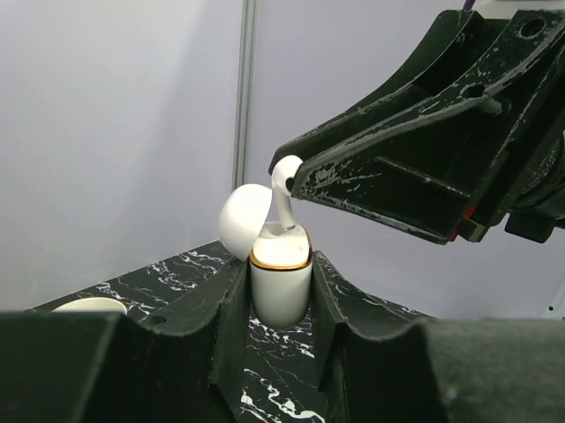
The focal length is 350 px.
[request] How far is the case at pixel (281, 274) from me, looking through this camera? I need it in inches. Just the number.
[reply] 4.5
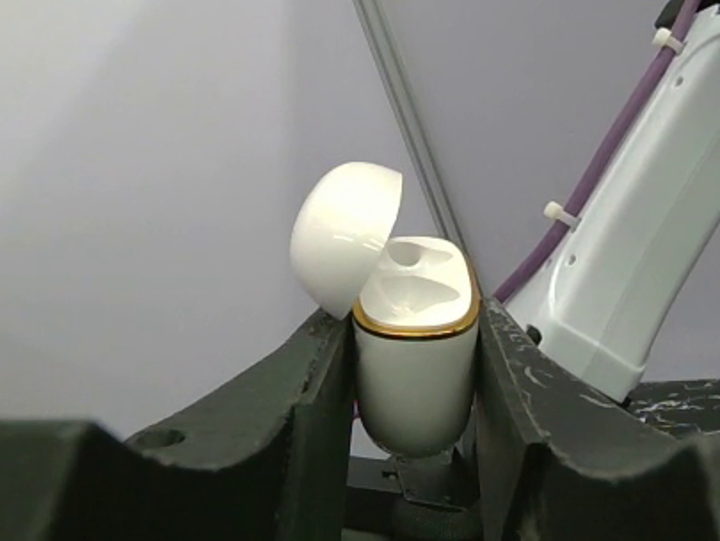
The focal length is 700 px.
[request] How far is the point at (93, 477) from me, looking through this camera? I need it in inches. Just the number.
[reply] 1.5
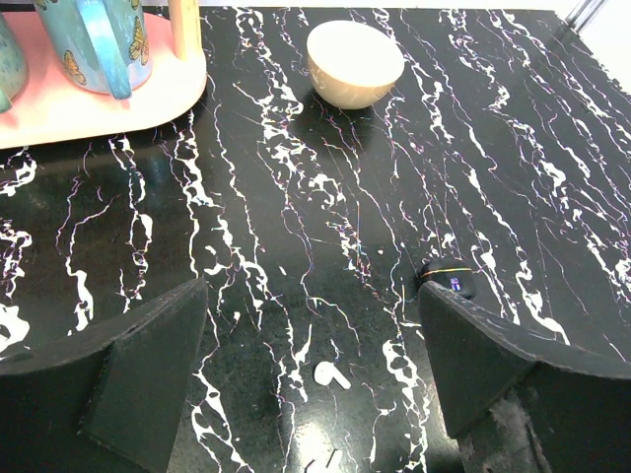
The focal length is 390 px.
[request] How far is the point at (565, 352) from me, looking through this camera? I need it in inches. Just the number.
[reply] 3.2
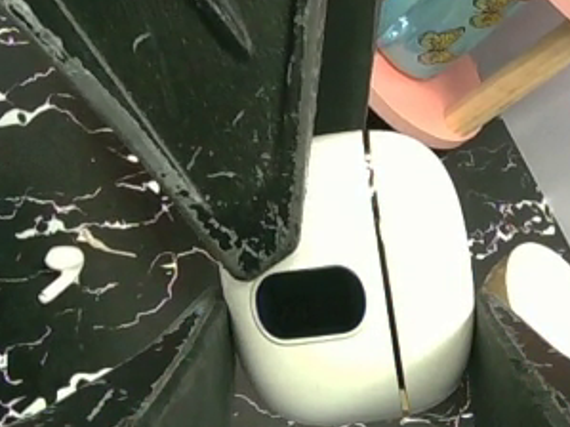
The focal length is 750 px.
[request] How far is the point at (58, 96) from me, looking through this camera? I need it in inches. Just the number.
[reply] 17.7
